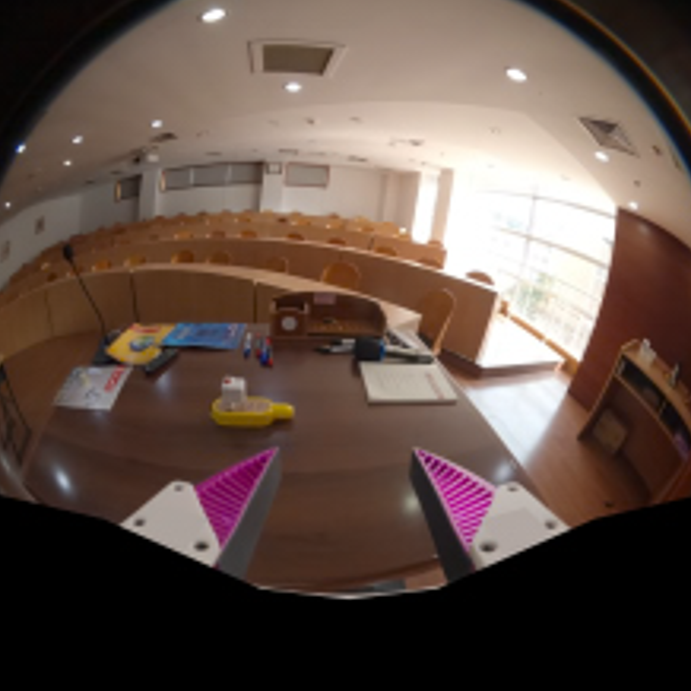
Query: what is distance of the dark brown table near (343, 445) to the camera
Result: It's 54.4 cm away.
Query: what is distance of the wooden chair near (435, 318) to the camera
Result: It's 233.8 cm away.
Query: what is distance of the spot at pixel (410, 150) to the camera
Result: It's 362.1 cm away.
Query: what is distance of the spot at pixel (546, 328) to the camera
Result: It's 368.8 cm away.
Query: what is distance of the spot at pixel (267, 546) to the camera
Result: It's 32.2 cm away.
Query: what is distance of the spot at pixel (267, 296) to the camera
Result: It's 210.6 cm away.
